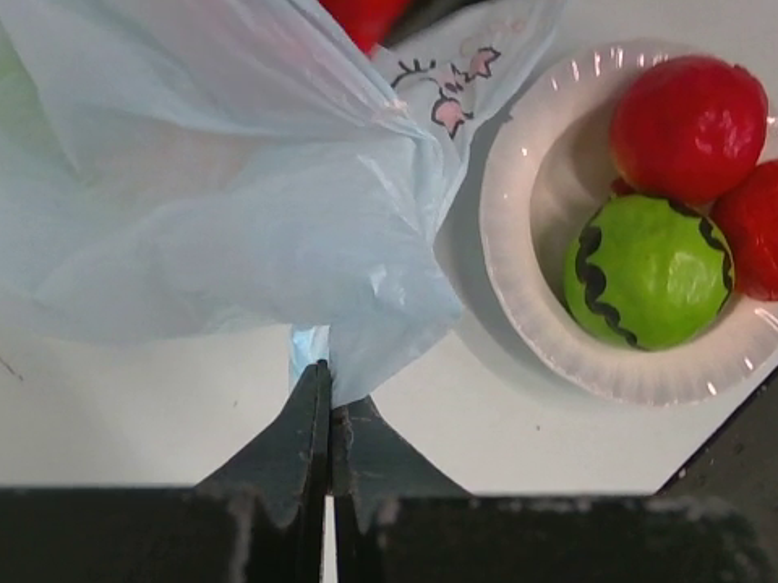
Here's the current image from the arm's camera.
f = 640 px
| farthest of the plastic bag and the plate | plate |
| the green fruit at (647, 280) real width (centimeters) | 7.6 |
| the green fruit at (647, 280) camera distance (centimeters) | 30.5 |
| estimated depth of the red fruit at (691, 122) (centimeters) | 31.3 |
